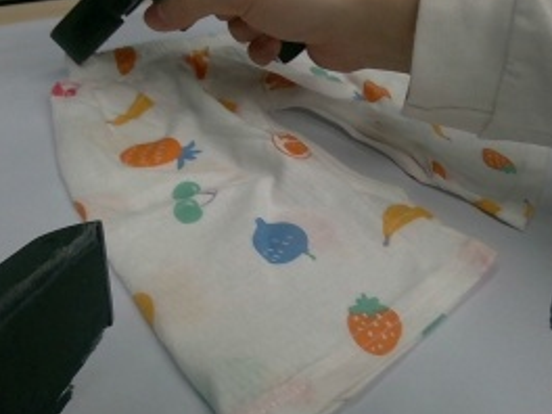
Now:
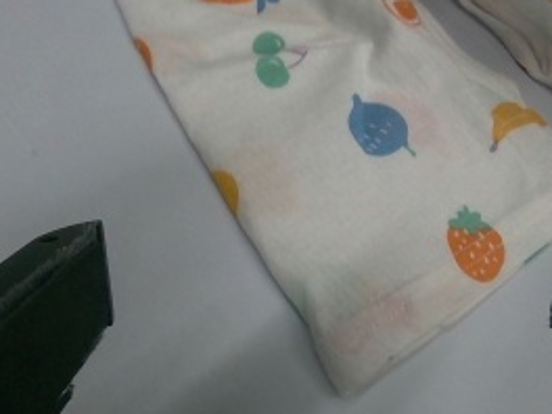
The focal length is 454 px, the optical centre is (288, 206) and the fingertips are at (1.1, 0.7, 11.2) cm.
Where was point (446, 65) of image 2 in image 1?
[336, 184]
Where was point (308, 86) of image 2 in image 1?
[219, 217]
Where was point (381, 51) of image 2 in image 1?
[280, 181]
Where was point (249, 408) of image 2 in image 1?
out of view
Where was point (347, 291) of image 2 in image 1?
[250, 378]
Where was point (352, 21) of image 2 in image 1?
[255, 164]
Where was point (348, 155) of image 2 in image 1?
[253, 267]
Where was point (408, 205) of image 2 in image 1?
[310, 300]
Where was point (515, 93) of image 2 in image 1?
[403, 196]
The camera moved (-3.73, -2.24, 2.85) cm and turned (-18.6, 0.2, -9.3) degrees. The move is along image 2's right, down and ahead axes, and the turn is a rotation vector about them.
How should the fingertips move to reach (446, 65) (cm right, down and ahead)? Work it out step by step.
In image 1: (336, 184)
Lens distortion: small
Corrected for the turn = (336, 184) rotated by (18.6, -0.2, 9.3) degrees = (353, 38)
Disparity in x = 353 - 446 = -93 px
Pixels from centre = 353 - 288 = 65 px
Depth = (focal length * move right - pixels from centre * move ahead) / disparity = (454 * (-3.73) - 65 * 2.85) / (-93) = (-1693.42 - 185.25) / (-93) = -1878.67 / (-93) = 20.2 cm
Right of the camera = (x - centre x) * depth / focal length = (446 - 288) * 20.2 / 454 = 7.0 cm
Down from the camera = (y - centre y) * depth / focal length = (65 - 206) * 20.2 / 454 = -6.3 cm
From the fingertips = (right, down, depth) - fingertips = (7.0, -6.3, 20.2) - (1.1, 0.7, 11.2) = (5.9, -7.0, 9.0) cm
Would the fingertips close on that exact spot? no
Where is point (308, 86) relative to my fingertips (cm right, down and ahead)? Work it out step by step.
In image 1: (219, 217)
Lens distortion: small
Corrected for the turn = (219, 217) rotated by (18.6, -0.2, 9.3) degrees = (225, 54)
Disparity in x = 225 - 308 = -83 px
Pixels from centre = 225 - 288 = -63 px
Depth = (focal length * move right - pixels from centre * move ahead) / disparity = (454 * (-3.73) - (-63) * 2.85) / (-83) = (-1693.42 - (-179.55)) / (-83) = -1513.87 / (-83) = 18.2 cm
Right of the camera = (x - centre x) * depth / focal length = (308 - 288) * 18.2 / 454 = 0.8 cm
Down from the camera = (y - centre y) * depth / focal length = (86 - 206) * 18.2 / 454 = -4.8 cm
From the fingertips = (right, down, depth) - fingertips = (0.8, -4.8, 18.2) - (1.1, 0.7, 11.2) = (-0.3, -5.5, 7.0) cm
Would the fingertips close on that exact spot? no
